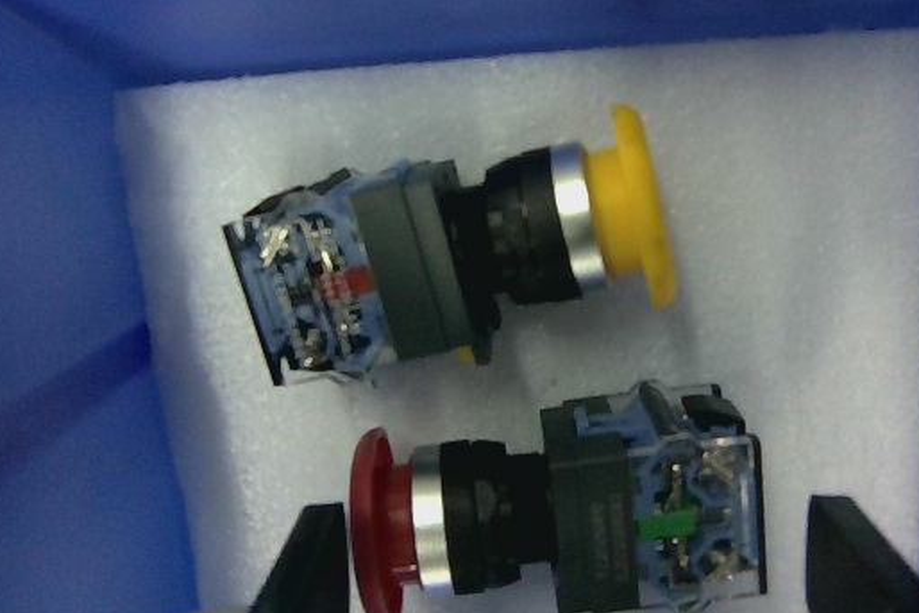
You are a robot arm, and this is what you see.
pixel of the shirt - shirt not found
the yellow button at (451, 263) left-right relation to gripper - left
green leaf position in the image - no green leaf visible
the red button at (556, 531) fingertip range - 0.4 centimetres
